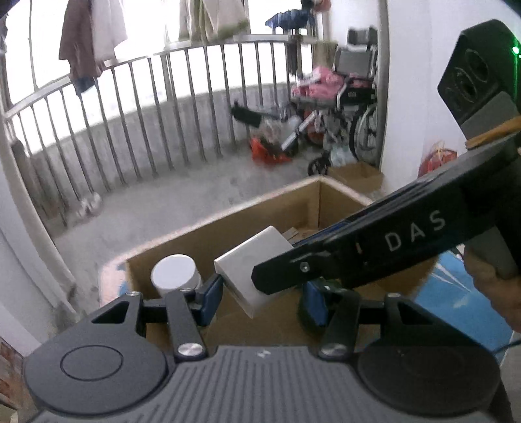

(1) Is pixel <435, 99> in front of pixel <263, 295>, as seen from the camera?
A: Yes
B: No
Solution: B
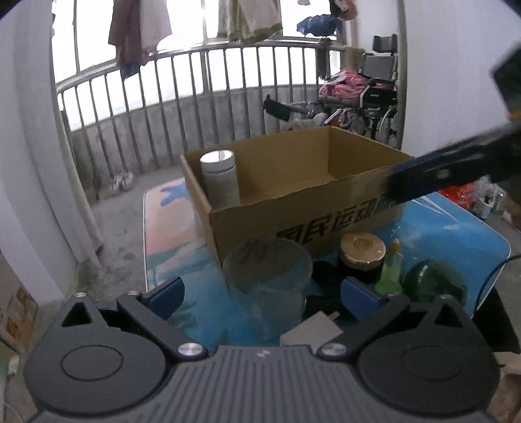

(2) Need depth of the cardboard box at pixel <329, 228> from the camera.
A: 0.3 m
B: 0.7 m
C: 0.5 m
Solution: A
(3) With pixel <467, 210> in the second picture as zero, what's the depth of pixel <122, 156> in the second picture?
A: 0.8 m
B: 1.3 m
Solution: A
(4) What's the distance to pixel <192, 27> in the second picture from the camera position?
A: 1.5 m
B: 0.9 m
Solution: A
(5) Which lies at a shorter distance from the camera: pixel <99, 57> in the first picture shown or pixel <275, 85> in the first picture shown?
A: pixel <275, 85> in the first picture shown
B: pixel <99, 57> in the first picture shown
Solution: B
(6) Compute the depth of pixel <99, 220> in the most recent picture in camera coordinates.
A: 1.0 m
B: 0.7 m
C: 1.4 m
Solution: C
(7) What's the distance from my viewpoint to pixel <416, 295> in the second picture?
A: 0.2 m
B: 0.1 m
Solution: A
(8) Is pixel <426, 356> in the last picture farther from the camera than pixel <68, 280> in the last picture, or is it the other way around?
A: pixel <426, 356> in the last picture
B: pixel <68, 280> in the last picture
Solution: B
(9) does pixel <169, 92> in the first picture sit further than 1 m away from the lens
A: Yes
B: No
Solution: A
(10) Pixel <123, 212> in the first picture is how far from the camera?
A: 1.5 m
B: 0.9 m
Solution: A
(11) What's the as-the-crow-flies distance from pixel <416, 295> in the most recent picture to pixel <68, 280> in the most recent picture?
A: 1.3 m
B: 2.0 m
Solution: A
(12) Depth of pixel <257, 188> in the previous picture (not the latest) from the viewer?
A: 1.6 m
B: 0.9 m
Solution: A
